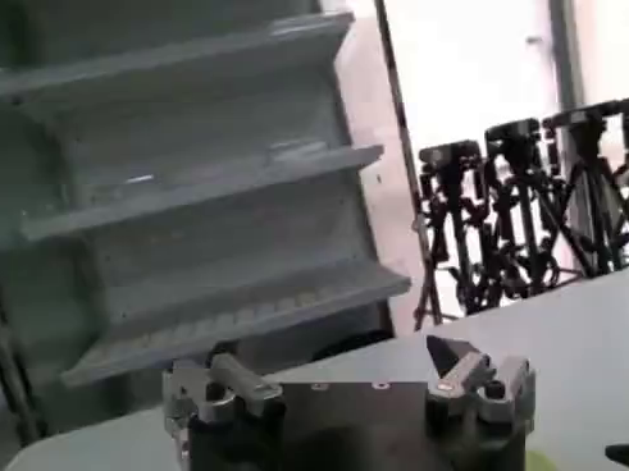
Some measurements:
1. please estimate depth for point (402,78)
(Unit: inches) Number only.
64.2
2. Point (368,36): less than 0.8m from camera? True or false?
false
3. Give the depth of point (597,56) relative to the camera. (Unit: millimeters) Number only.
1784
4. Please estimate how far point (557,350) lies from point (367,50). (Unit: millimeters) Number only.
1345
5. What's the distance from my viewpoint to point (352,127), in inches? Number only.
59.6
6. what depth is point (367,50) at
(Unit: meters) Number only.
1.560
